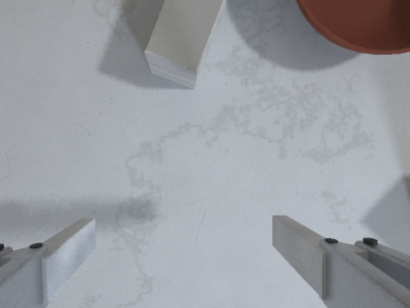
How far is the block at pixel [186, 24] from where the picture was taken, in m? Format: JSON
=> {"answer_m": 0.182}
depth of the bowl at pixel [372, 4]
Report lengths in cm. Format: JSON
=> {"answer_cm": 24.1}
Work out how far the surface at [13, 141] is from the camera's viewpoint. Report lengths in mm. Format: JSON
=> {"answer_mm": 214}
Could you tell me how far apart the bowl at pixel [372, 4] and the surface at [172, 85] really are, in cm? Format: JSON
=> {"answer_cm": 19.0}
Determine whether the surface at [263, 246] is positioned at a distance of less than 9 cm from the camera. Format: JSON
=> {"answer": false}
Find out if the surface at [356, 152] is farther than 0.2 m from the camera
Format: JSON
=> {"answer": true}
